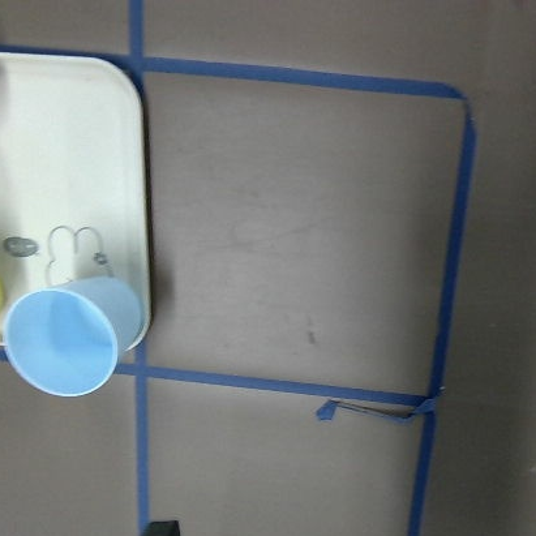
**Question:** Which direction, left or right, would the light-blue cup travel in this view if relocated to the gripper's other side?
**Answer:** right

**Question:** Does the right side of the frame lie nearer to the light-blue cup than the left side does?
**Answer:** no

